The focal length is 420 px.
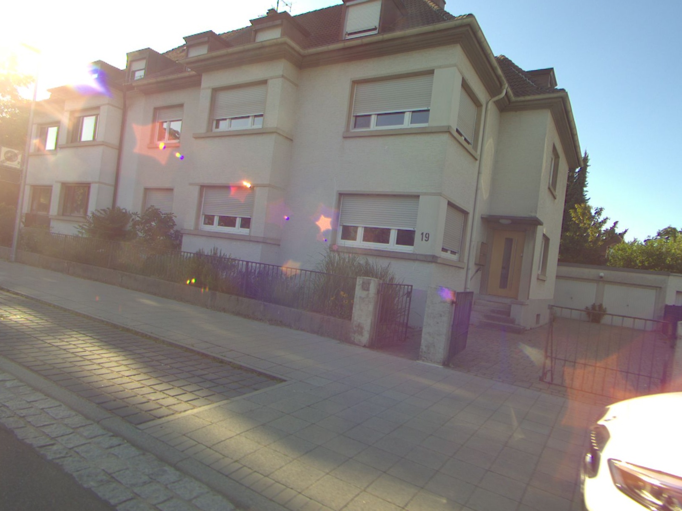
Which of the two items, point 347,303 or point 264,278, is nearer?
point 347,303

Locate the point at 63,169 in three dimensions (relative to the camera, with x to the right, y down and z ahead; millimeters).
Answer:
(-11908, -3557, 18938)

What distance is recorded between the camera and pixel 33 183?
2204 cm

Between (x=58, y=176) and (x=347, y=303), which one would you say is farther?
(x=58, y=176)

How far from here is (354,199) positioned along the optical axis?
11.5 meters

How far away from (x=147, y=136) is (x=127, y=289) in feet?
25.4

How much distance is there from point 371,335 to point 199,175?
9037mm

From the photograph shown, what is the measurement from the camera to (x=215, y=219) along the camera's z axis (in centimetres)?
1351

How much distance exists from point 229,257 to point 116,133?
1055 cm

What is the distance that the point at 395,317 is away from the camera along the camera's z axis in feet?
28.5

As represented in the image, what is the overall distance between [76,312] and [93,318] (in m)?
0.74

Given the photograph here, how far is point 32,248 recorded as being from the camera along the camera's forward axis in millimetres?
15350

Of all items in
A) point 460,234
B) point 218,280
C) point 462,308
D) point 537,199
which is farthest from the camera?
point 537,199

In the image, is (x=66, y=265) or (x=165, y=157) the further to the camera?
(x=165, y=157)

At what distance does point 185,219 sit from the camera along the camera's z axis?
14.1 meters

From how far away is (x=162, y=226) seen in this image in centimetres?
1397

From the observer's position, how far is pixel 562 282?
21.9 metres

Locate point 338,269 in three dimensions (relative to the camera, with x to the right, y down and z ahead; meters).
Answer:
(-0.03, 0.30, 9.01)

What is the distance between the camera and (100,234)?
52.6 ft

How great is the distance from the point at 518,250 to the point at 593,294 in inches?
436

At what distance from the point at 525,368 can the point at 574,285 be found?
17044 mm

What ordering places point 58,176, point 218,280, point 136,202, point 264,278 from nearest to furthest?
point 218,280 → point 264,278 → point 136,202 → point 58,176

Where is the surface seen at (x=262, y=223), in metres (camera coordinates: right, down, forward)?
(-2.20, -0.87, 12.17)
